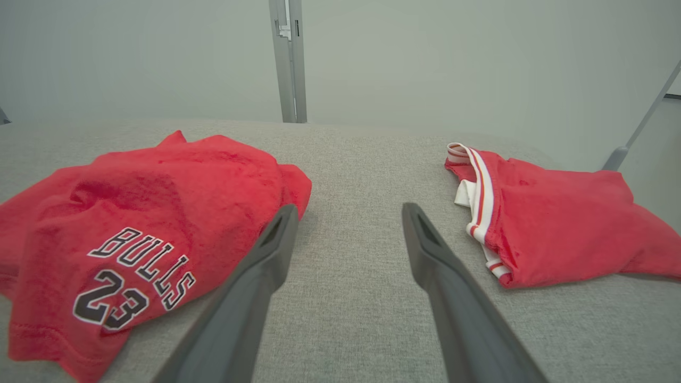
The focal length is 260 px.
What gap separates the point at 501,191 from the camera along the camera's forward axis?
0.836ft

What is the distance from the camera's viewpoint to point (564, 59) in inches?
23.12

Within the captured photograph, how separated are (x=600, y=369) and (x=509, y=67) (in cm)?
66.2

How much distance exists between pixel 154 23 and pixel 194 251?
714mm

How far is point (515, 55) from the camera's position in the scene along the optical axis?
59.3 centimetres

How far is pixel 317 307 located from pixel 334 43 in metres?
0.614

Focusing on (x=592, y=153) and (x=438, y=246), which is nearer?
(x=438, y=246)

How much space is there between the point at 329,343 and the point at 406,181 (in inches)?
7.52

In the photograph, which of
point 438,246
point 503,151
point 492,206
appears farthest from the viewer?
point 503,151

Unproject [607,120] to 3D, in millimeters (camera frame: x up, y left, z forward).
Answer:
(192, -735, 671)

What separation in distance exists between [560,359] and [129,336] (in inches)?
10.78

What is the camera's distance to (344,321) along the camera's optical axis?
0.177 m

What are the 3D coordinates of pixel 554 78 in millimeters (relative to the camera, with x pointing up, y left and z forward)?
(276, -533, 616)

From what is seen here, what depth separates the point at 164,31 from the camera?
0.613 m

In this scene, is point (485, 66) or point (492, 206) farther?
point (485, 66)

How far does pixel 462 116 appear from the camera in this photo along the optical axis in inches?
27.36

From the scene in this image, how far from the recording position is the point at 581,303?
0.626 feet

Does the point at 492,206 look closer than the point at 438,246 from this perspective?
No

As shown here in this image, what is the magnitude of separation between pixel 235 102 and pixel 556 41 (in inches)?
31.44

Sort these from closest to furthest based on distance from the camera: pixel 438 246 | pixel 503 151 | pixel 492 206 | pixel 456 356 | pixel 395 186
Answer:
pixel 456 356 < pixel 438 246 < pixel 492 206 < pixel 395 186 < pixel 503 151

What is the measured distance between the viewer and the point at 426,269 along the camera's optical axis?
0.084 metres

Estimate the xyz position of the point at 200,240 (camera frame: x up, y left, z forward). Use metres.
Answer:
(-0.030, 0.084, 0.159)

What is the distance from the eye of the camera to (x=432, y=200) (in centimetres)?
27.4
